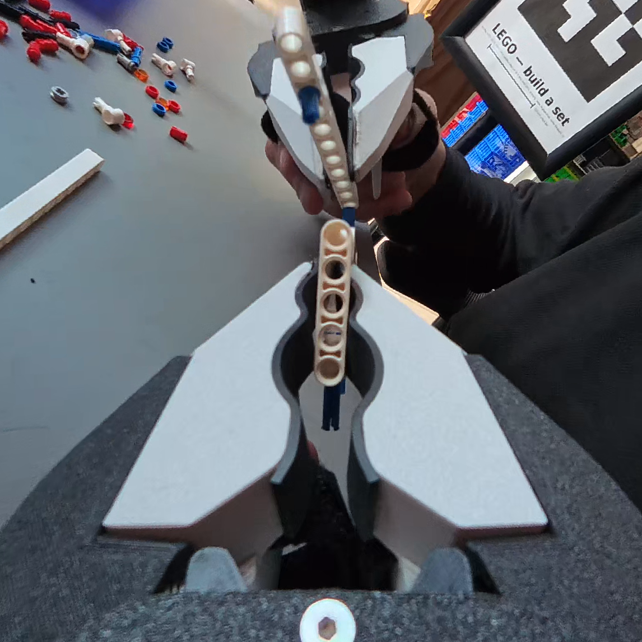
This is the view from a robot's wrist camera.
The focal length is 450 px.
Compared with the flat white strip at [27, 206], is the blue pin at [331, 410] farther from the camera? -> No.
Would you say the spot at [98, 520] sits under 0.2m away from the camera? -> Yes.
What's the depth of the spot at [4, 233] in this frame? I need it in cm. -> ~16.1cm.
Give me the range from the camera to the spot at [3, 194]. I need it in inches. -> ~7.0in.
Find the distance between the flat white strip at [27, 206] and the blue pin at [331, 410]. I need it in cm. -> ~14.0cm.
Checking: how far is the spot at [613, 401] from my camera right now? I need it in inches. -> ~10.6in.
